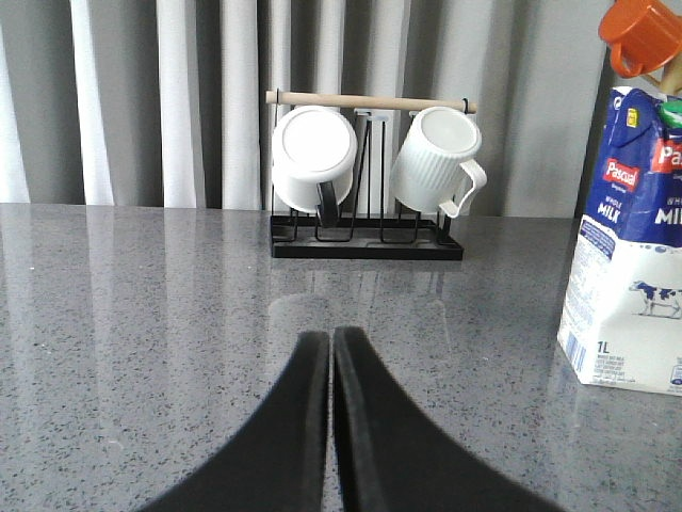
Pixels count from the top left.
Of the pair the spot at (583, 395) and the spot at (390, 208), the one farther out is the spot at (390, 208).
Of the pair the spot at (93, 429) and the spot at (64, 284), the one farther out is the spot at (64, 284).
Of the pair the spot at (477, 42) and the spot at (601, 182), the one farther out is the spot at (477, 42).
